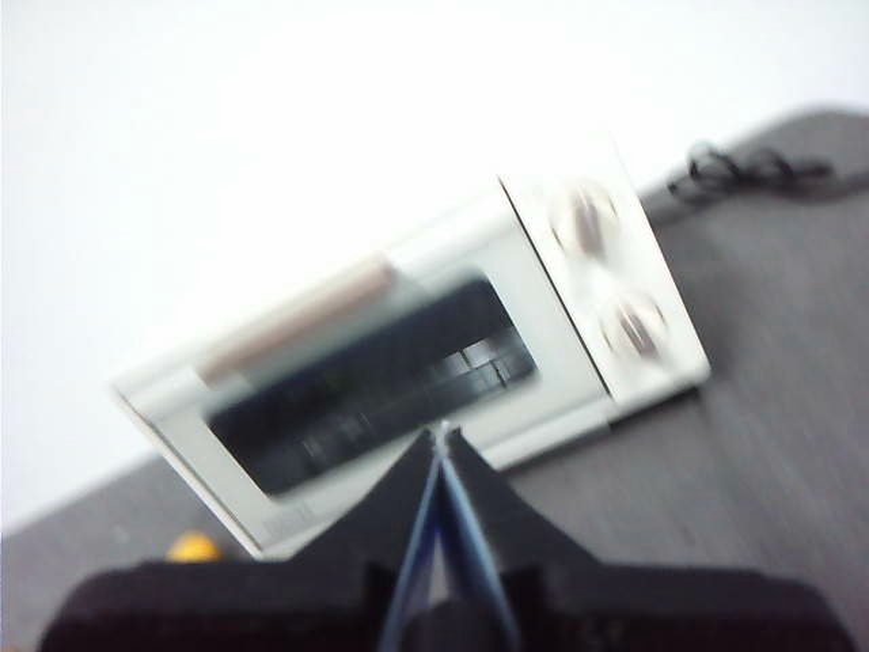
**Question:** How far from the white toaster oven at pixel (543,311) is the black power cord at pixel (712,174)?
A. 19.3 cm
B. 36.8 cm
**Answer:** B

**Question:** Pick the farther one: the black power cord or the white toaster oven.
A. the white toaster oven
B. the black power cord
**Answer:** B

